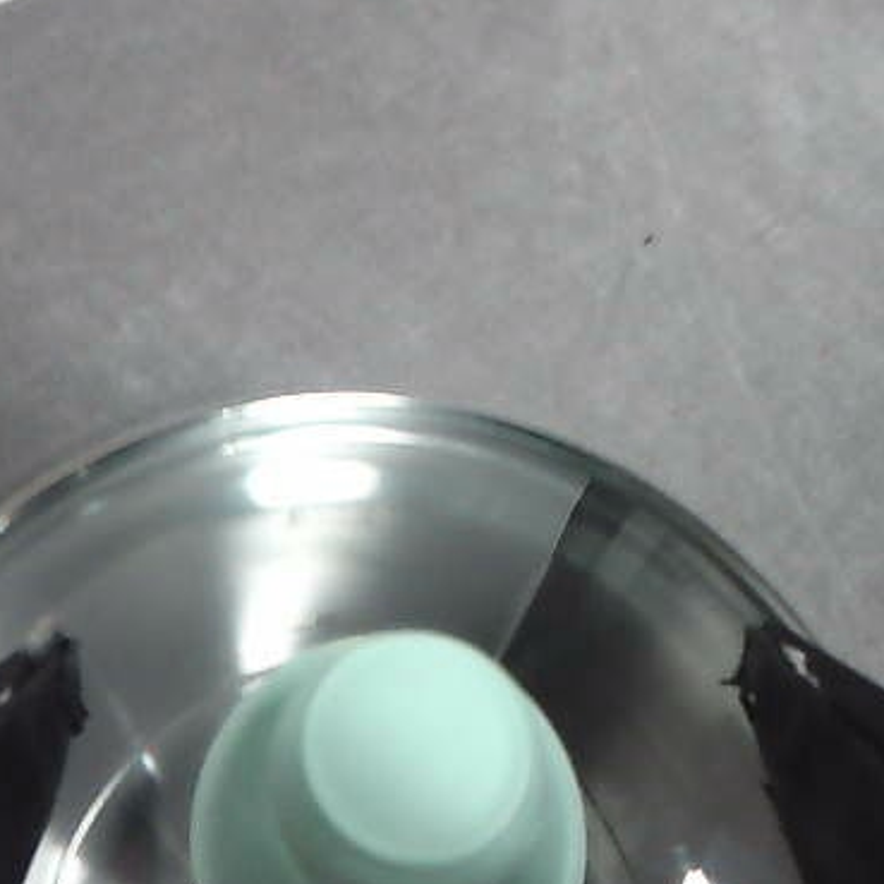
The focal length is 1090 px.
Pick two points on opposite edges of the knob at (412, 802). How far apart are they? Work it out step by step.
Physical size ≈ 5.0 cm
Opposite edges: (192, 802), (583, 802)
Apparent size = 583 − 192 = 391 px
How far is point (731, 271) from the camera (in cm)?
44.6
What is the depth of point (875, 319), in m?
0.44
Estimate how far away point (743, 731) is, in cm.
18.2
